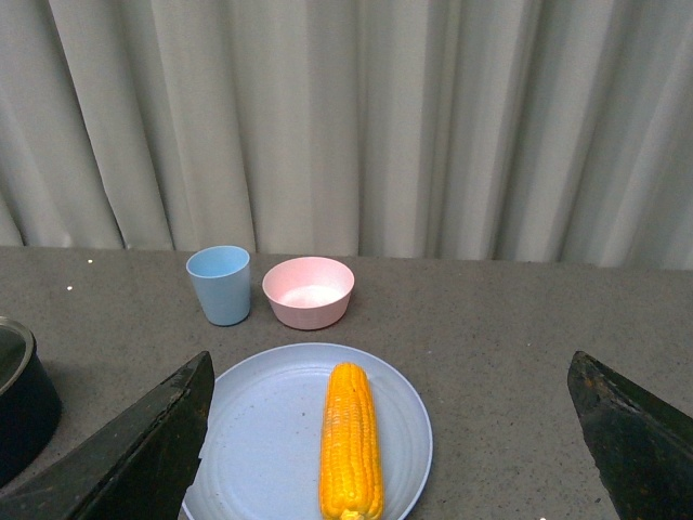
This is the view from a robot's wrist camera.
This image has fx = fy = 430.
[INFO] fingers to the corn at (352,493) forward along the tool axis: 4.4 inches
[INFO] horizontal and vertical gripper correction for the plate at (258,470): Left 3.4 inches, down 10.7 inches
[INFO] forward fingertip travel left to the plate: 6.2 inches
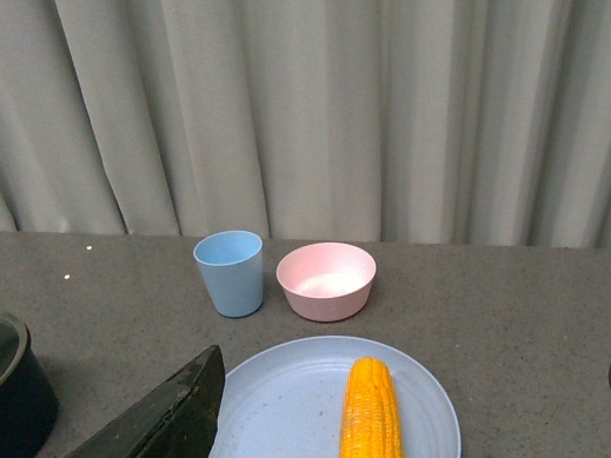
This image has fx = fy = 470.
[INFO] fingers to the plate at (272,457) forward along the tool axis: 6.8 inches
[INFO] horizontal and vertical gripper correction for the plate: Left 3.5 inches, down 10.7 inches
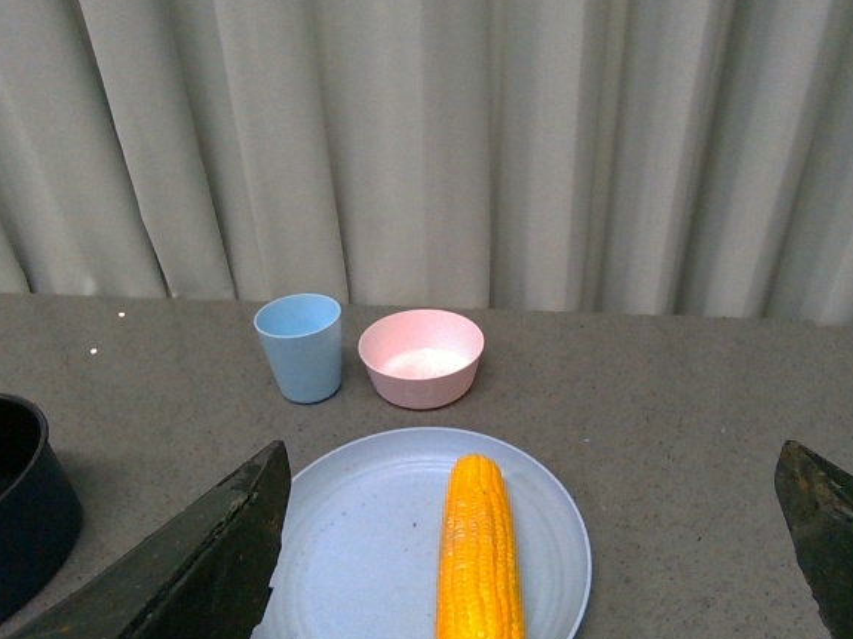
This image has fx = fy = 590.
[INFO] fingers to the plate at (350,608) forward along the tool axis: 6.1 inches
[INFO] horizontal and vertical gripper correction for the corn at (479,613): Left 0.2 inches, down 9.0 inches
